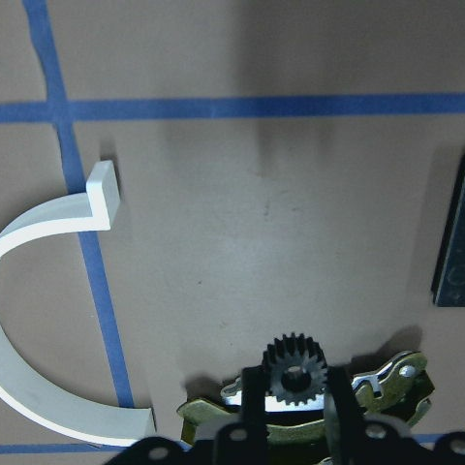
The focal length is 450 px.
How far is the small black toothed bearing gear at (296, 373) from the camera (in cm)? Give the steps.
Physical size ~ 2.3 cm
Endpoints: (287, 336), (304, 402)
Apparent size = sqrt((304 - 287)**2 + (402 - 336)**2) = 68 px
Distance = focal length * physical size / apparent size = 450 * 2.3 / 68 = 15.2 cm
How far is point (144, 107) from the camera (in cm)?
20.7
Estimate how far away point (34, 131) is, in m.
0.21
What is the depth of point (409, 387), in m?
0.27
